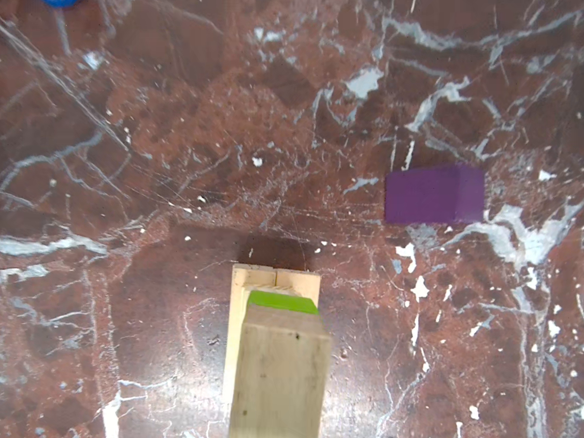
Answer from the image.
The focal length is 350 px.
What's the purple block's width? about 3.0 centimetres
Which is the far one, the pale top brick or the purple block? the purple block
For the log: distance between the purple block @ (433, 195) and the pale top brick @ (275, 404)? about 14.8 centimetres
